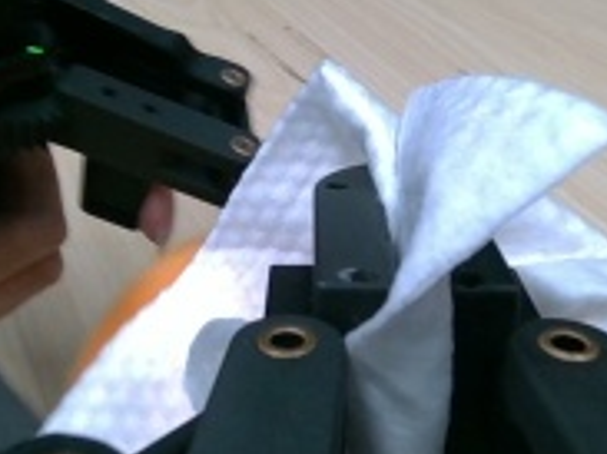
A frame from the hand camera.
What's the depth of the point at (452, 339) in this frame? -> 7.6 centimeters
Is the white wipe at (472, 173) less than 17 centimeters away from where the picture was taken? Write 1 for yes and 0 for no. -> 1
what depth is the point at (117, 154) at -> 17.1 centimeters
